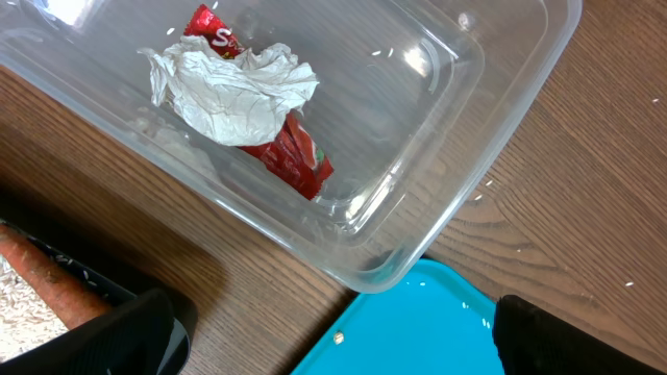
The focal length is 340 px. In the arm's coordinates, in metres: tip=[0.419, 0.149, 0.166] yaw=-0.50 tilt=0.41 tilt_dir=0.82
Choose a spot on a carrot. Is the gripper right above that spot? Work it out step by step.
Carrot: pixel (75, 303)
Where the gripper would land: (309, 219)
Error right in the picture ≈ -0.158 m
Error up in the picture ≈ -0.055 m
Picture right, in the arm's axes = (cos(yaw), sin(yaw)) = (cos(-0.50), sin(-0.50)) = (0.878, -0.479)
Picture up, in the arm's axes = (-sin(yaw), cos(yaw)) = (0.479, 0.878)
Move = error right · picture right + error up · picture up = -0.158 · (0.878, -0.479) + (-0.055) · (0.479, 0.878) = (-0.165, 0.027) m
Target = tip + move = (0.419, 0.149) + (-0.165, 0.027) = (0.254, 0.176) m
Distance to move = √((-0.165)² + 0.027²) = 0.167 m
Lined up (within 0.02 m)? 0.167 ≥ 0.02, so no
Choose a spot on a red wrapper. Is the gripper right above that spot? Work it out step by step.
Red wrapper: pixel (293, 157)
Where the gripper would land: (309, 219)
Error right in the picture ≈ -0.012 m
Error up in the picture ≈ 0.046 m
Picture right, in the arm's axes = (cos(yaw), sin(yaw)) = (cos(-0.50), sin(-0.50)) = (0.878, -0.479)
Picture up, in the arm's axes = (-sin(yaw), cos(yaw)) = (0.479, 0.878)
Move = error right · picture right + error up · picture up = -0.012 · (0.878, -0.479) + 0.046 · (0.479, 0.878) = (0.011, 0.046) m
Target = tip + move = (0.419, 0.149) + (0.011, 0.046) = (0.430, 0.195) m
Distance to move = √(0.011² + 0.046²) = 0.047 m
Lined up (within 0.02 m)? 0.047 ≥ 0.02, so no
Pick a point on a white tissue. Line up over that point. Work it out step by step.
White tissue: pixel (235, 97)
Where the gripper would land: (309, 219)
Error right in the picture ≈ -0.047 m
Error up in the picture ≈ 0.079 m
Picture right, in the arm's axes = (cos(yaw), sin(yaw)) = (cos(-0.50), sin(-0.50)) = (0.878, -0.479)
Picture up, in the arm's axes = (-sin(yaw), cos(yaw)) = (0.479, 0.878)
Move = error right · picture right + error up · picture up = -0.047 · (0.878, -0.479) + 0.079 · (0.479, 0.878) = (-0.003, 0.092) m
Target = tip + move = (0.419, 0.149) + (-0.003, 0.092) = (0.416, 0.241) m
Distance to move = √((-0.003)² + 0.092²) = 0.092 m
Lined up to begin with (within 0.02 m)? 0.092 ≥ 0.02, so no
